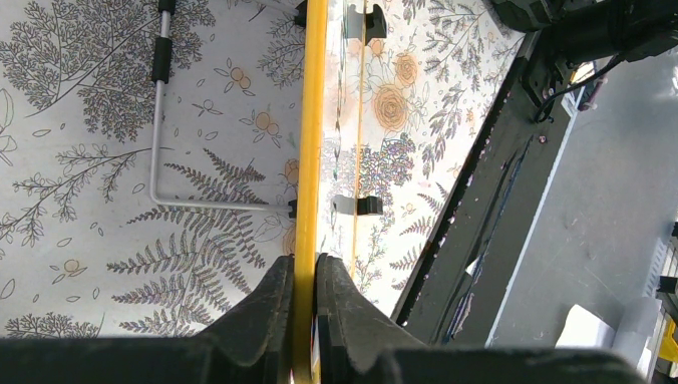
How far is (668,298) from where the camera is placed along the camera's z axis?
75.0cm

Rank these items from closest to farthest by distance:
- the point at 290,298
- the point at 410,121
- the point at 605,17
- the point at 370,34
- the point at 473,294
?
the point at 290,298, the point at 370,34, the point at 410,121, the point at 473,294, the point at 605,17

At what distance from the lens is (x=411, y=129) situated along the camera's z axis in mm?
406

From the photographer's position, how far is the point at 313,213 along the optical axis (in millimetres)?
122

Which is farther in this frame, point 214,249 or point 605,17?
point 605,17

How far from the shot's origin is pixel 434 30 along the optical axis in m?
0.43

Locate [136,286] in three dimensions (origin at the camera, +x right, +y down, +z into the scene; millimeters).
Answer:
(-126, 59, 260)

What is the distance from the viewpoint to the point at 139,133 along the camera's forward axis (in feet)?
0.87

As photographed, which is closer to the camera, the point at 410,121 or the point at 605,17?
the point at 410,121

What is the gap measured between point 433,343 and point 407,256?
0.313ft

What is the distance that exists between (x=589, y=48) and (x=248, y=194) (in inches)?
17.16

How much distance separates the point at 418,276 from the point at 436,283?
26mm

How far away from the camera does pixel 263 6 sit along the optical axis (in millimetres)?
317

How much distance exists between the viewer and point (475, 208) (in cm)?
46.0

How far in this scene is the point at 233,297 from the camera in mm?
297

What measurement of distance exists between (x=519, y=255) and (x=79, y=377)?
0.53 meters

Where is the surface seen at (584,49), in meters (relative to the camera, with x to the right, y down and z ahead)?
(0.281, -0.163, 0.514)

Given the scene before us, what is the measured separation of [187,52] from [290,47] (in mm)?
80

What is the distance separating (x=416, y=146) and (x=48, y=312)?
0.32 metres

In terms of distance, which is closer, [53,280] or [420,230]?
[53,280]

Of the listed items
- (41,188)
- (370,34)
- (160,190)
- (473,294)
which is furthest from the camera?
(473,294)

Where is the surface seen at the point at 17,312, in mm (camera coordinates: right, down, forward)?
(-177, 66, 223)

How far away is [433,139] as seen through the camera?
16.64 inches
